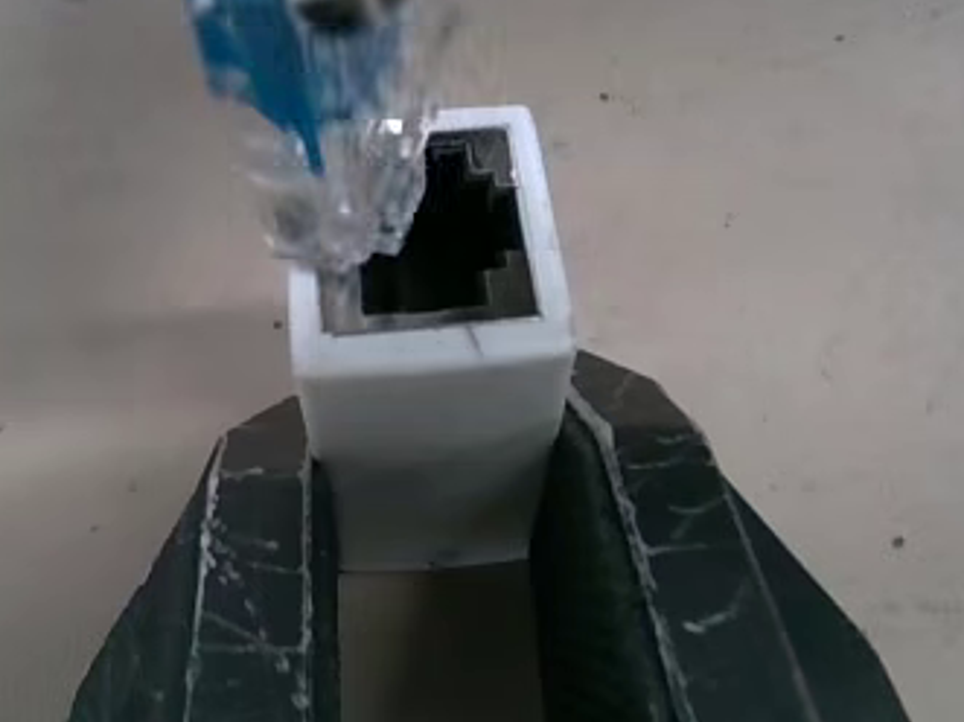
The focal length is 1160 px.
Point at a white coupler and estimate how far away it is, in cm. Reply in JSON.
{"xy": [435, 339], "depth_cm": 7.5}
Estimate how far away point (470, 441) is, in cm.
7.9
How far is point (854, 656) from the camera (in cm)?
6.2
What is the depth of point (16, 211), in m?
0.122
